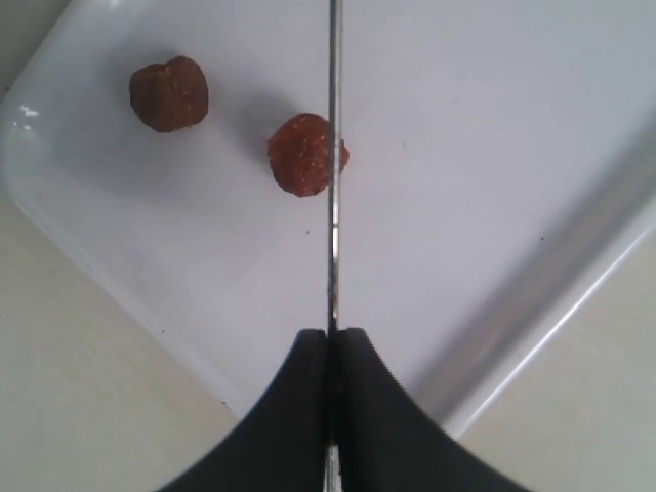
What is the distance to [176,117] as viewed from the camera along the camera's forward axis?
0.165 metres

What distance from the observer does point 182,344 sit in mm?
181

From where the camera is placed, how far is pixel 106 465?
187 millimetres

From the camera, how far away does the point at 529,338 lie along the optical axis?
6.13 inches

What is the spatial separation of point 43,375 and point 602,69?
0.220m

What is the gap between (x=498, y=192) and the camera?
0.162 meters

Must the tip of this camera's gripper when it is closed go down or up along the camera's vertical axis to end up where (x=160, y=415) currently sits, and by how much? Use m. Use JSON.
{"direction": "down", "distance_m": 0.034}

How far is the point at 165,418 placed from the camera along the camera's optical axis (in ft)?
0.599

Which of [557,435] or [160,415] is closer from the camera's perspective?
[557,435]

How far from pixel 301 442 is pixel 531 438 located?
0.119 meters

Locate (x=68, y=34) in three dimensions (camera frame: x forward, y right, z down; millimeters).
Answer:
(180, -91, -68)

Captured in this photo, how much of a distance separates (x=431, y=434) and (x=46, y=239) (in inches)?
6.63

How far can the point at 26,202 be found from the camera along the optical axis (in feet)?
0.616

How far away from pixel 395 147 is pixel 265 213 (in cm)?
5.0

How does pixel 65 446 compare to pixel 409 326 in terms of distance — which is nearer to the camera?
pixel 409 326

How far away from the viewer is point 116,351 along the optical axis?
0.609ft

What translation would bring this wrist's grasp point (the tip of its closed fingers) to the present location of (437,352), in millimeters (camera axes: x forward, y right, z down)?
(46, 35, 8)

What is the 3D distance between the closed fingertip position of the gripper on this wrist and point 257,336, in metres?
0.062

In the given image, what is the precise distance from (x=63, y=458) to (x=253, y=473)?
0.536ft

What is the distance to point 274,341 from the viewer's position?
0.176 meters

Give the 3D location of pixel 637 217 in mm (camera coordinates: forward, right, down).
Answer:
(150, 91, -3)

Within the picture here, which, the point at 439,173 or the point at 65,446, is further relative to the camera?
the point at 65,446

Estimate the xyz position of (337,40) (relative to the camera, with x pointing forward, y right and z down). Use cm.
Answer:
(16.9, 0.4, -6.2)

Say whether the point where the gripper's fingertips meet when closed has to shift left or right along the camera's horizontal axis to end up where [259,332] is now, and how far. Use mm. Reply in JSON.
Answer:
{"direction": "left", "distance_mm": 25}

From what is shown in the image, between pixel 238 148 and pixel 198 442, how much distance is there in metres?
0.105
